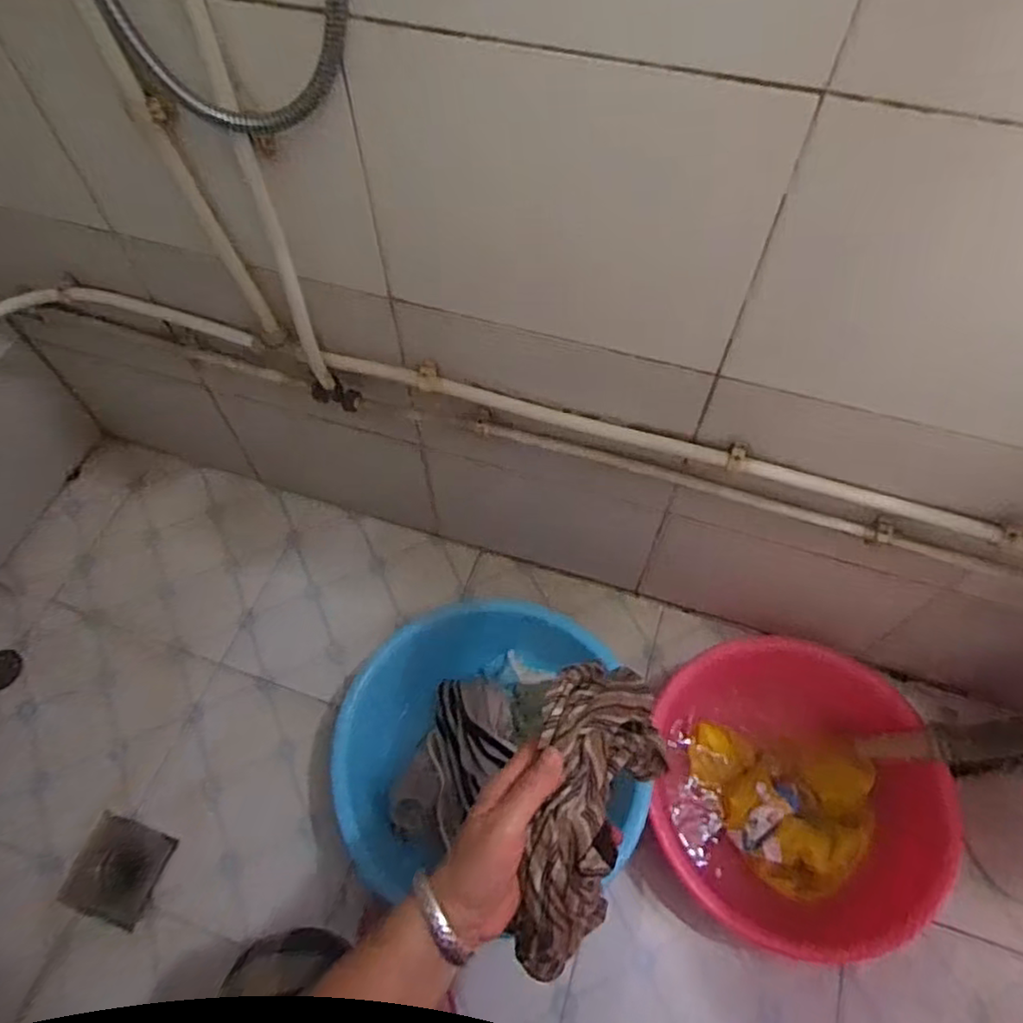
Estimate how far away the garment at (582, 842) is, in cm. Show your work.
Edge pixels: (598, 664), (556, 978)
Real span ≈ 21.5 cm
Span in pixels = √((598 - 556)² + (978 - 664)²) = 317 px
Focal length ≈ 670 px
Distance from the camera = focal length · real span / span in pixels = 670 · 21.5 / 317 = 45.4 cm
